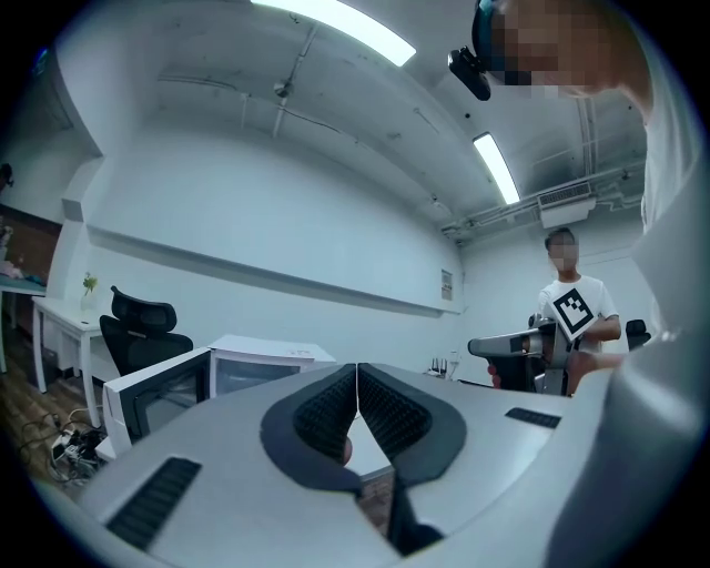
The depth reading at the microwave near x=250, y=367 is 0.65 metres.
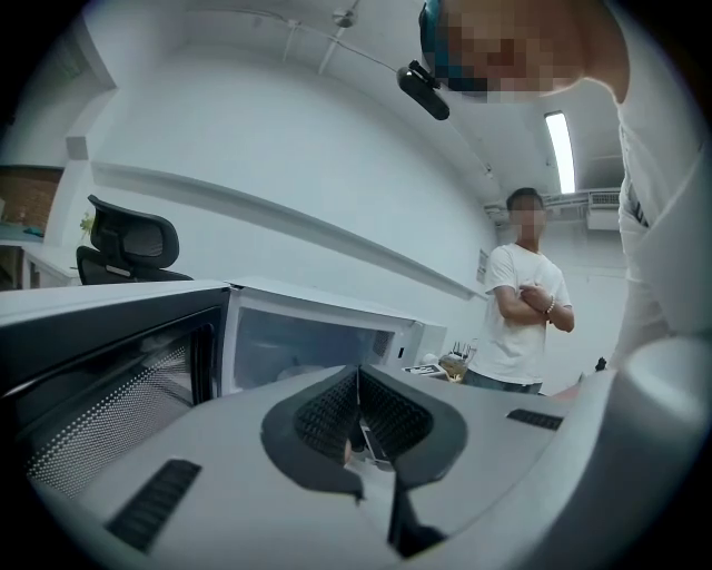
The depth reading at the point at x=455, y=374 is 2.01 metres.
